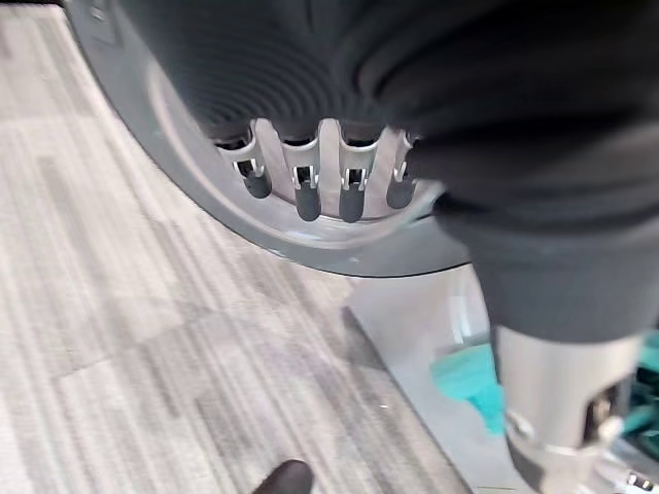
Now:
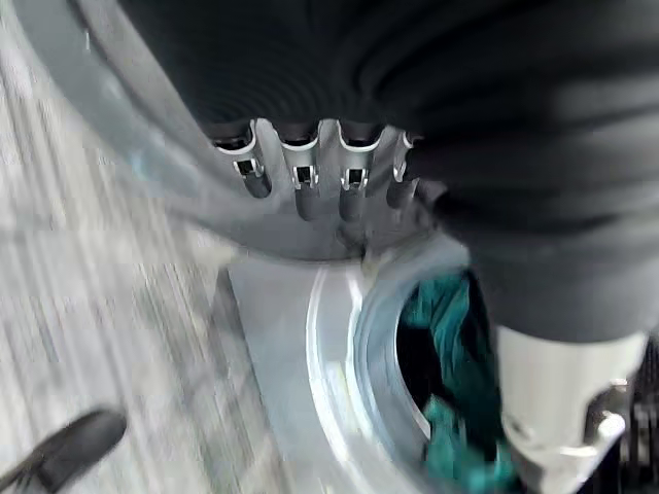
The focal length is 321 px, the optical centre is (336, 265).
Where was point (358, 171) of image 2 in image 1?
on the gripper
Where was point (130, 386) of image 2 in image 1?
[302, 435]
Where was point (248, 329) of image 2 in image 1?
[390, 359]
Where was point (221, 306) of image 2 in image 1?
[354, 343]
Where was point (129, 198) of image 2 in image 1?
[253, 268]
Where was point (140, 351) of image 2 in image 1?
[301, 400]
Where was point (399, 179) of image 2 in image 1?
on the gripper
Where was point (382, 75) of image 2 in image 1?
on the gripper
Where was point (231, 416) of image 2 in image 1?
[398, 449]
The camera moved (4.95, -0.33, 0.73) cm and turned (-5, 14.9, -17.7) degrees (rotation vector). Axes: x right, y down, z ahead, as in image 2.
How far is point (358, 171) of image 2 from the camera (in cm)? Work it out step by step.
Same point in image 1: it moves with the camera, so can't triangulate
Depth by eye ≈ 14.5 cm
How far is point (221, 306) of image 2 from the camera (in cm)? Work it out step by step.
Same point in image 1: (354, 343)
Lens distortion: small
Without the rotation = (354, 343) rotated by (5, -14.9, 17.7) degrees = (250, 305)
Disparity in x = 250 − 221 = 29 px
Pixels from centre = 250 − 336 = -86 px
Depth = (focal length × move right − pixels from centre × move ahead) ÷ disparity = (321 × 4.95 − (-86) × 0.73) ÷ 29 = (1588.95 − (-62.78)) ÷ 29 = 1651.73 ÷ 29 = 57.0 cm
